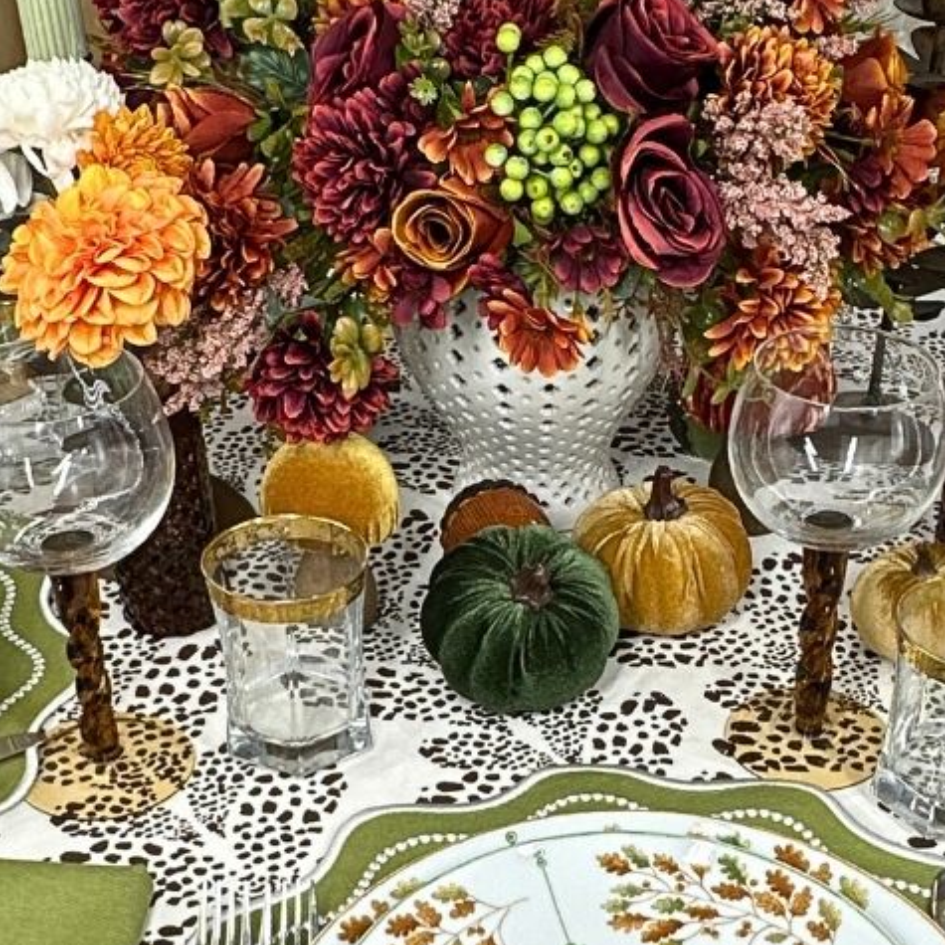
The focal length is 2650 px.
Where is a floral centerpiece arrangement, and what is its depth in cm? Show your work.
Position in the image: (504, 80)
Opposite edges: (98, 8), (934, 146)
Span in the image = sqrt((934 - 98)**2 + (146 - 8)**2) = 847 px
Real span ~ 38.8 cm
Distance from the camera = focal length * real span / span in the image = 2650 * 38.8 / 847 = 121.4 cm
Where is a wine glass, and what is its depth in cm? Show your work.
Position in the image: (64, 524)
Opposite edges: (24, 341), (128, 814)
Span in the image = sqrt((128 - 24)**2 + (814 - 341)**2) = 484 px
Real span ~ 21.8 cm
Distance from the camera = focal length * real span / span in the image = 2650 * 21.8 / 484 = 119.4 cm
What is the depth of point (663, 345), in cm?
132.7
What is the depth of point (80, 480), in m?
1.204
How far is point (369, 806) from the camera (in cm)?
118.4
